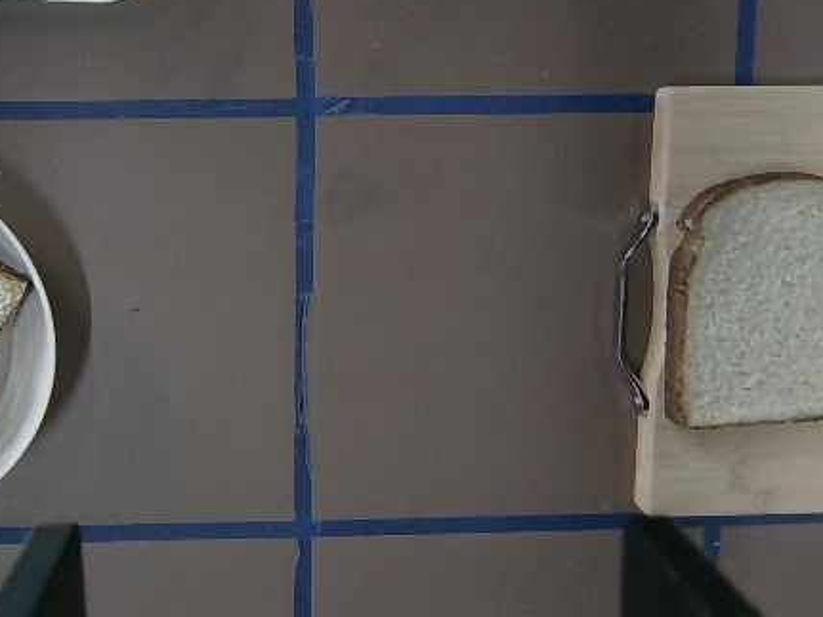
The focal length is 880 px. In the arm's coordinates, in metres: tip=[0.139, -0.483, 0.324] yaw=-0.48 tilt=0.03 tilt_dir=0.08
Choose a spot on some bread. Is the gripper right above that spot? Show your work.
Bread: at (770, 268)
Where the gripper would land: (290, 279)
Offset right in the picture ≈ 0.251 m
Offset up in the picture ≈ 0.005 m
Picture right, in the arm's axes = (cos(yaw), sin(yaw)) = (cos(-0.48), sin(-0.48)) = (0.887, -0.462)
Picture up, in the arm's axes = (-sin(yaw), cos(yaw)) = (0.462, 0.887)
Move = offset right × picture right + offset up × picture up = 0.251 × (0.887, -0.462) + 0.005 × (0.462, 0.887) = (0.225, -0.112) m
Target = tip + move = (0.139, -0.483) + (0.225, -0.112) = (0.364, -0.595) m
Length of the move = √(0.225² + (-0.112)²) = 0.251 m
Lined up (within 0.02 m)? 0.251 ≥ 0.02, so no
